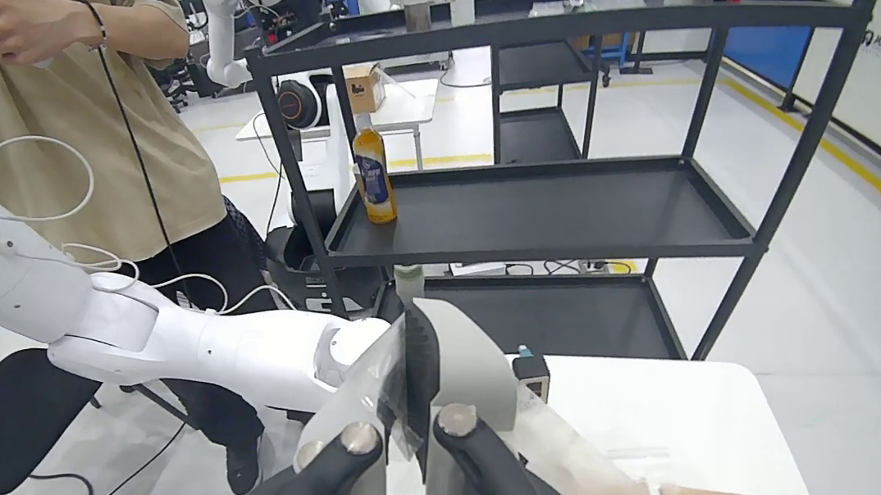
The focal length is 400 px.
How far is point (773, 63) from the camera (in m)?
2.587
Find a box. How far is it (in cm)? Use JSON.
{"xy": [364, 83], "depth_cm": 164.7}
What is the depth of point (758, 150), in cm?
221.4
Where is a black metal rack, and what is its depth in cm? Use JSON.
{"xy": [652, 209], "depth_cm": 75.0}
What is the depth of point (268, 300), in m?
0.910
